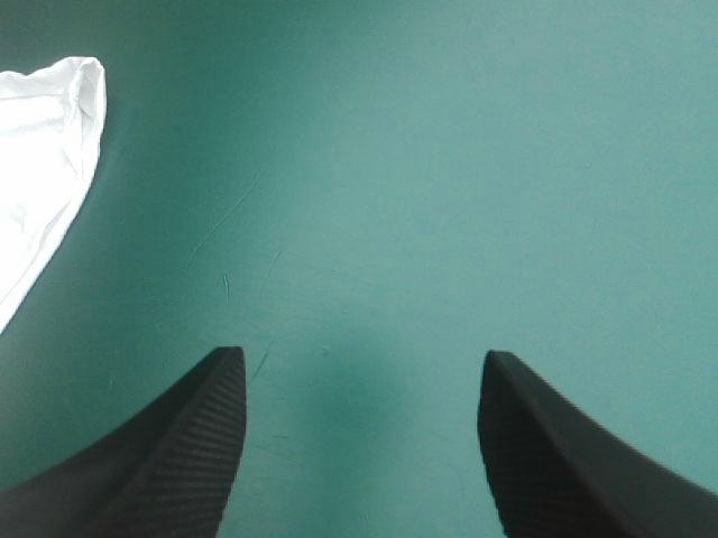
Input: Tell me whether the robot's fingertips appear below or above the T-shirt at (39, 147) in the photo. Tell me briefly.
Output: The robot's fingertips appear below the T-shirt at (39, 147) in the photo.
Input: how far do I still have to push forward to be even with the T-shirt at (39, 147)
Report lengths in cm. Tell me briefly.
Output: Close to 24.5 centimeters.
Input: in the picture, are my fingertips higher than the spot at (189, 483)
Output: Yes.
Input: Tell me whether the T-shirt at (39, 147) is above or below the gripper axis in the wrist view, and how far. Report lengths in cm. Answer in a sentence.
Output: I'd say 0.6 centimeters up.
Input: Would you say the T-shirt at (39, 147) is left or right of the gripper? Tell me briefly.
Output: Left.
